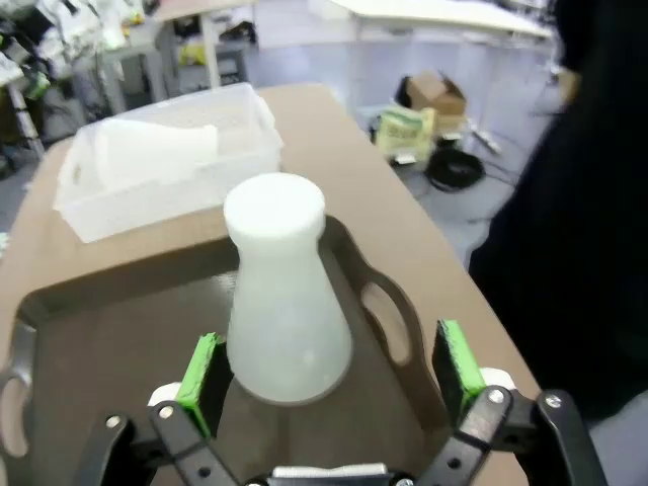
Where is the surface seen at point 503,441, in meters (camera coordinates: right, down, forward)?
(0.048, 0.051, 0.082)

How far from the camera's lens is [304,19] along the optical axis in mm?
4152

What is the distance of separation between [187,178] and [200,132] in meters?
0.115

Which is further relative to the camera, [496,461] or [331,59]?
[331,59]

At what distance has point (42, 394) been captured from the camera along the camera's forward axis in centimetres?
26.7

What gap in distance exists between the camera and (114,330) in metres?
0.320

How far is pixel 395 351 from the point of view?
0.309m

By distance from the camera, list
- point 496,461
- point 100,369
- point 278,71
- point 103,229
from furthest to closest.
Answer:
point 278,71
point 103,229
point 100,369
point 496,461

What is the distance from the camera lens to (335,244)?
0.382 m

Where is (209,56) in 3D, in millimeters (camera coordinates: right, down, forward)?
(-633, -1070, 1743)

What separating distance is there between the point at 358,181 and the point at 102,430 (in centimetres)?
43.3

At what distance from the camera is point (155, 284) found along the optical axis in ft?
1.157

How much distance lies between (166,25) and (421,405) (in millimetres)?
2707

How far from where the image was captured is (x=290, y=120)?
587 mm

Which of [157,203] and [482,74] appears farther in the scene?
[482,74]

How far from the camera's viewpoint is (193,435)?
0.077 m

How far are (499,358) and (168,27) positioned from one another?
2760 millimetres

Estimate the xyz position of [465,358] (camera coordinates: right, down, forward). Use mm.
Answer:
(44, 33, 107)

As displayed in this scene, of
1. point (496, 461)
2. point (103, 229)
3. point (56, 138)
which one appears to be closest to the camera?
point (496, 461)

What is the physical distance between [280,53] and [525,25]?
2.457 meters

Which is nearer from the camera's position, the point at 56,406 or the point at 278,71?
the point at 56,406

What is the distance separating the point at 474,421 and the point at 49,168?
2.421 feet

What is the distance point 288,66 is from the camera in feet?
9.830
